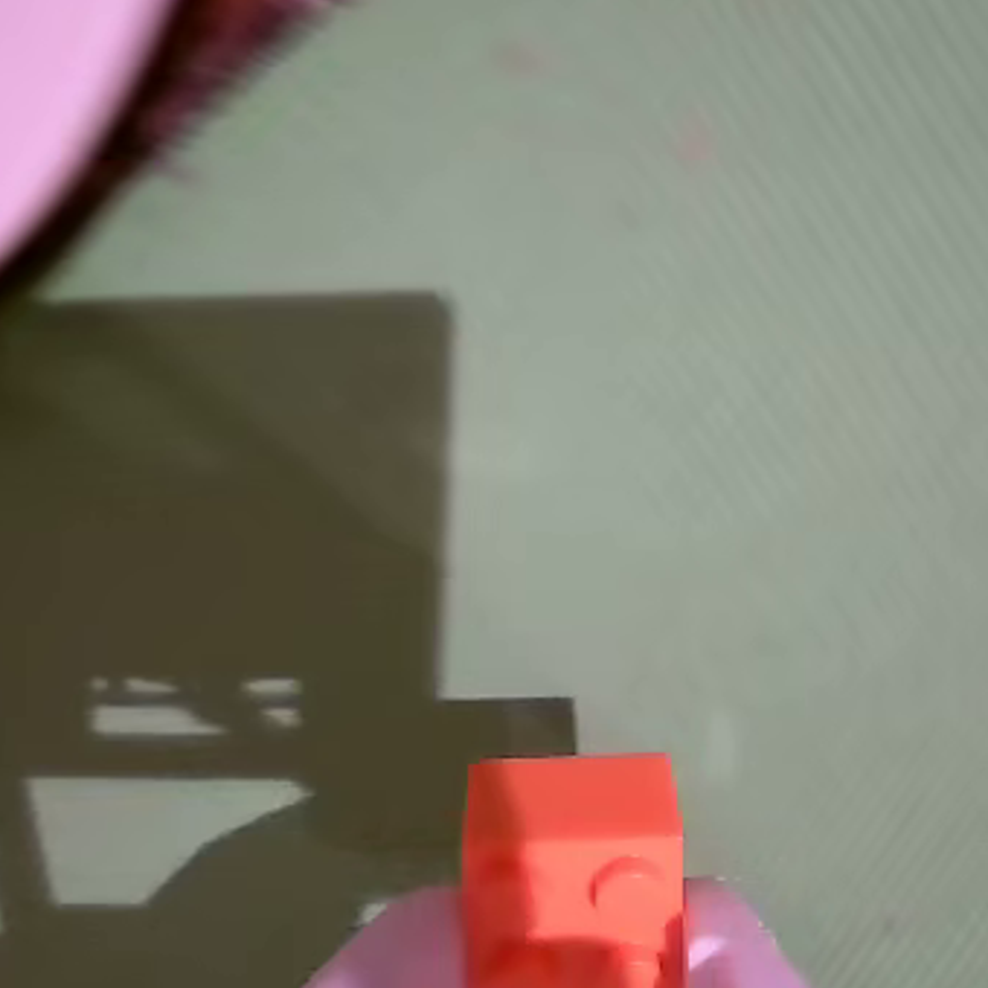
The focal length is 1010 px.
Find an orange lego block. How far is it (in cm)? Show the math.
Position in the image: (571, 835)
Edges: (469, 960), (681, 960)
Size in the image = 681 − 469 = 212 px
Physical size ≈ 2.1 cm
Depth = focal length × physical size ÷ size in the image = 1010 × 2.1 ÷ 212 = 10.0 cm
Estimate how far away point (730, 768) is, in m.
0.126
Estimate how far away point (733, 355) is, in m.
0.119
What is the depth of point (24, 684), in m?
0.137
